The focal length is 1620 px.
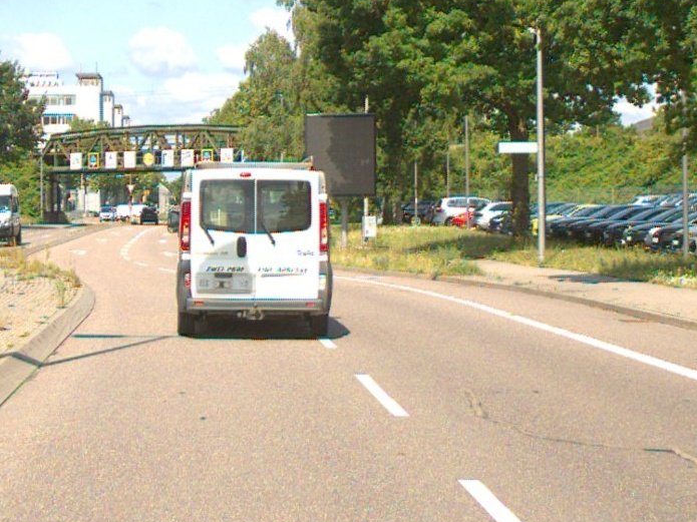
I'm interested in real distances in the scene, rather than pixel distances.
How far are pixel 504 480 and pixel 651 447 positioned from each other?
1.84 m

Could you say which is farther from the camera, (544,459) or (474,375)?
(474,375)

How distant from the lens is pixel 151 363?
53.2 ft

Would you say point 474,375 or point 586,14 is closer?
point 474,375

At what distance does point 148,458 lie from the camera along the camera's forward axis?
1000 centimetres

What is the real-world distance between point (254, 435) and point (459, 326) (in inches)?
445

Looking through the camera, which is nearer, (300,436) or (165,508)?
(165,508)

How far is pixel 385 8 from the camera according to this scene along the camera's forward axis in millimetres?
49742

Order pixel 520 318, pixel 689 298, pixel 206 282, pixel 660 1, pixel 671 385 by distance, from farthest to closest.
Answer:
pixel 660 1
pixel 689 298
pixel 520 318
pixel 206 282
pixel 671 385

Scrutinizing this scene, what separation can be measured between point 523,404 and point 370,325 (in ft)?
29.0

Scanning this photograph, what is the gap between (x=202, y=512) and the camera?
830 cm

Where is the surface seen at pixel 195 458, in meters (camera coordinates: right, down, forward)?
(-0.95, 1.16, 10.00)

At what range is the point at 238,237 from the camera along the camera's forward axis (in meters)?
18.5

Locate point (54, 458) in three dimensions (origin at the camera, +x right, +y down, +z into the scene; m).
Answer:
(-1.78, 1.14, 9.77)

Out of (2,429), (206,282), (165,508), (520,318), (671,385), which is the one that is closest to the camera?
(165,508)

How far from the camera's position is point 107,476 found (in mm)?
9290

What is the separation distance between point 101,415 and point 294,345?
22.4 ft

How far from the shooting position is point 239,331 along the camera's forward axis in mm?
20703

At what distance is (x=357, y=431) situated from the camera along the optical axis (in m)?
11.5

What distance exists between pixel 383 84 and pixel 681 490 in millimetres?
44442

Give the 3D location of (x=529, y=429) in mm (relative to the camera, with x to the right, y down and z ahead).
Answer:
(1289, 1147, 11808)

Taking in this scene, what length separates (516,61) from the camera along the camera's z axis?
49257 mm

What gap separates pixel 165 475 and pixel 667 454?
11.0 feet
